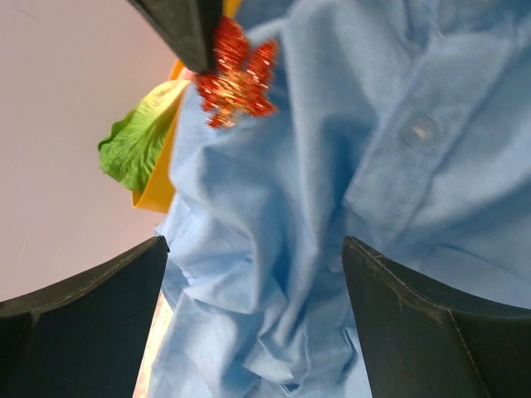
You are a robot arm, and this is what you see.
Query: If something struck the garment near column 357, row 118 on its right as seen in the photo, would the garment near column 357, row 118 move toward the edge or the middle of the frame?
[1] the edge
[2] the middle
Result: [2]
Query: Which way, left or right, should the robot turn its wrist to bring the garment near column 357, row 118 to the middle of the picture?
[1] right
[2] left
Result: [1]
